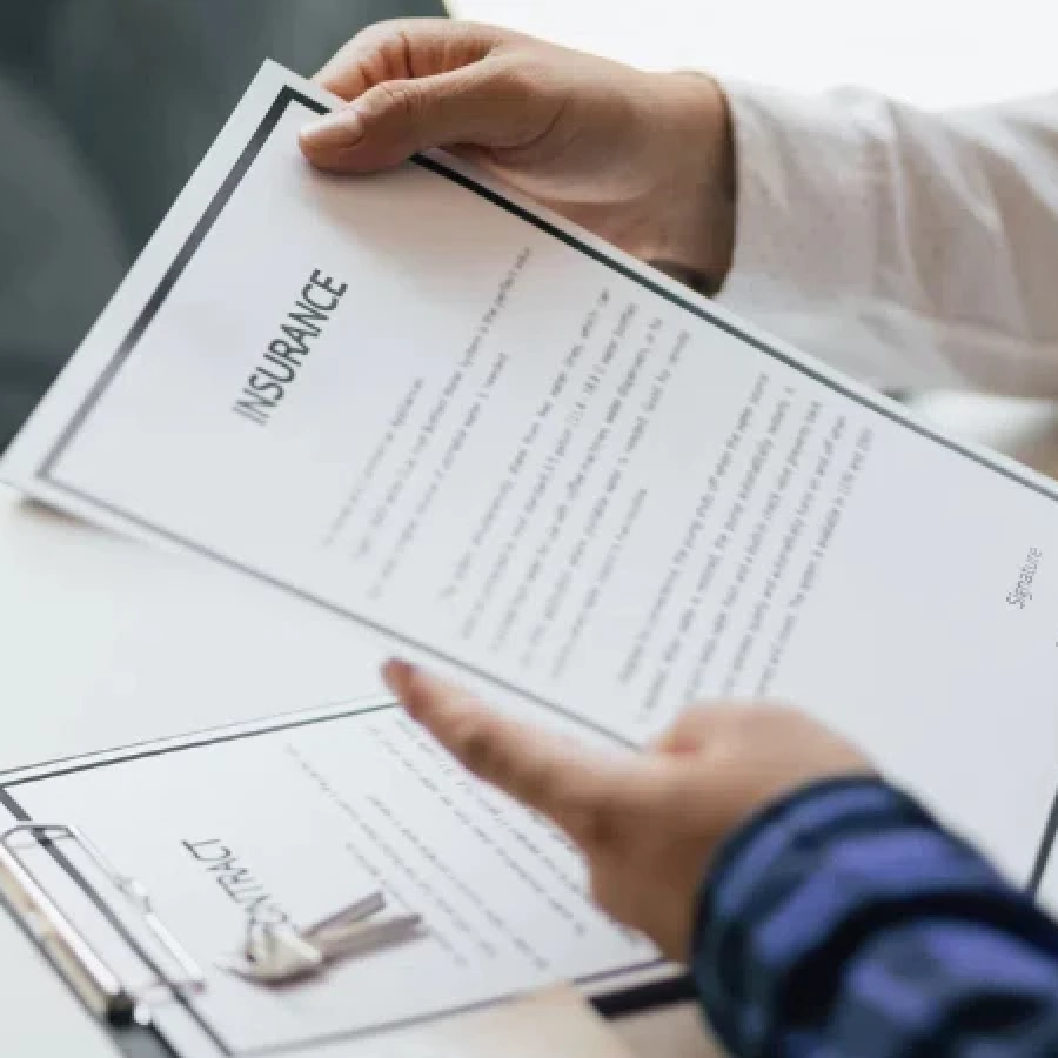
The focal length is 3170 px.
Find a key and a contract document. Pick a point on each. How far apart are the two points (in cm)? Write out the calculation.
Key: pixel (320, 941), depth ≈ 78.1 cm
Contract document: pixel (584, 483), depth ≈ 82.9 cm
Offset across the image ≈ 12.8 cm
Depth offset = 82.9 - 78.1 = 4.8 cm
Total distance = sqrt(offset across the image^2 + depth offset^2) = sqrt(12.8^2 + 4.8^2) = 13.7 cm
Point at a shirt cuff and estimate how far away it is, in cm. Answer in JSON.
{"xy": [800, 201], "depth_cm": 106.8}
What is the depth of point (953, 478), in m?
0.91
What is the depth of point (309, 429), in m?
0.81
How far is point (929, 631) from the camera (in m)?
0.86
